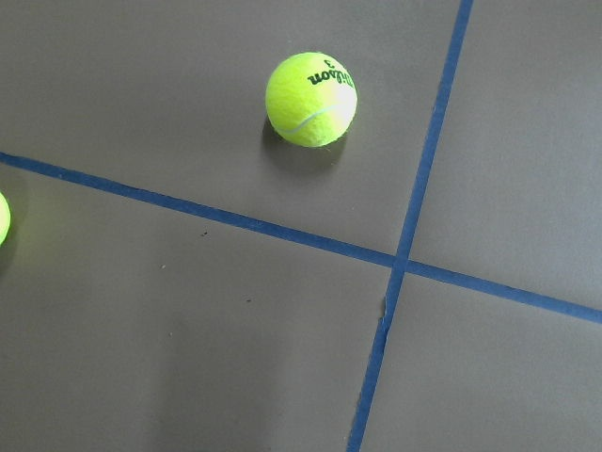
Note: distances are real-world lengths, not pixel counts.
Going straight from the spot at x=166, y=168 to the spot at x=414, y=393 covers 26.9 cm.
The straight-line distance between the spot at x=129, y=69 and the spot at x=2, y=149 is 12.6 cm.
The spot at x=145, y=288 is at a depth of 35.2 cm.
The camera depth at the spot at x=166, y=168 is 36.0 cm.
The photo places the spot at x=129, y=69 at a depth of 36.8 cm.
